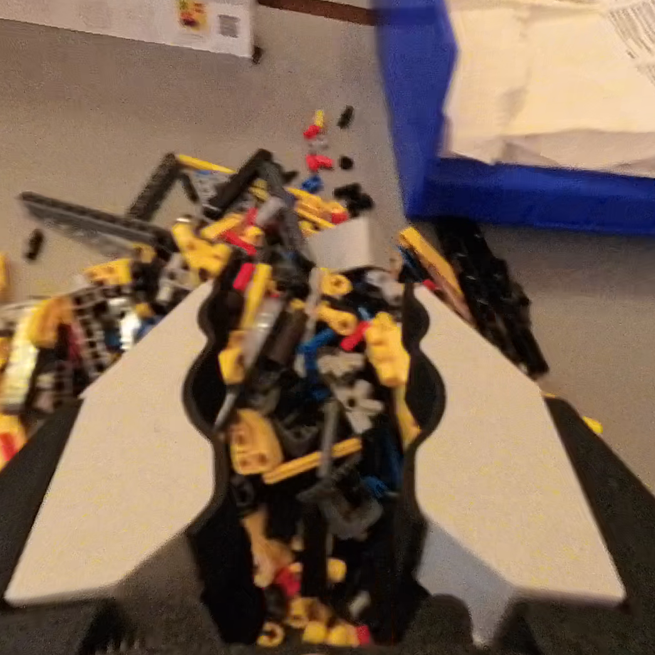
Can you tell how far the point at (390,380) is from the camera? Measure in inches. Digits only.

8

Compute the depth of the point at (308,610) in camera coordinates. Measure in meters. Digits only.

0.18

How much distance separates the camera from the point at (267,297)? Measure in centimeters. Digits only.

19

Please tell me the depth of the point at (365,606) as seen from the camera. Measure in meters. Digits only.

0.18

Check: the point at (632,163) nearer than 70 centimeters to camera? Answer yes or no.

yes

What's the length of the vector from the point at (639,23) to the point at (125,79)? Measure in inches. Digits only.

12

